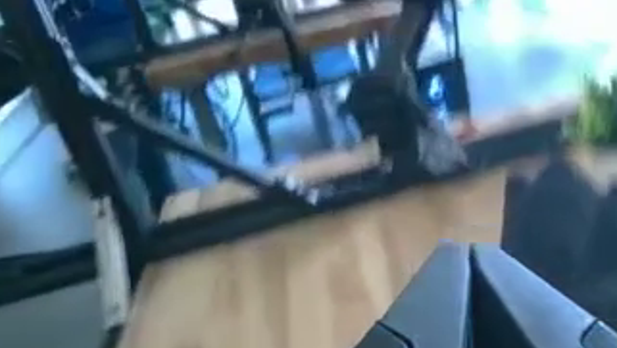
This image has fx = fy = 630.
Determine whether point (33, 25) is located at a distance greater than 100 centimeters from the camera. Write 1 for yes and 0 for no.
0
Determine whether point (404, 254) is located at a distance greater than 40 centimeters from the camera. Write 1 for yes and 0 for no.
1
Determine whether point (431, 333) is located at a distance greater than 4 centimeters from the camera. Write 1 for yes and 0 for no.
1
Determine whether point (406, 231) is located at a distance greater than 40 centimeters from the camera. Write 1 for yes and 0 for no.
1
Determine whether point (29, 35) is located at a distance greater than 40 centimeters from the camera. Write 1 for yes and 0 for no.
1
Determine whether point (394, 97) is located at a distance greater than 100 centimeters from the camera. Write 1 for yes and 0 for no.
0
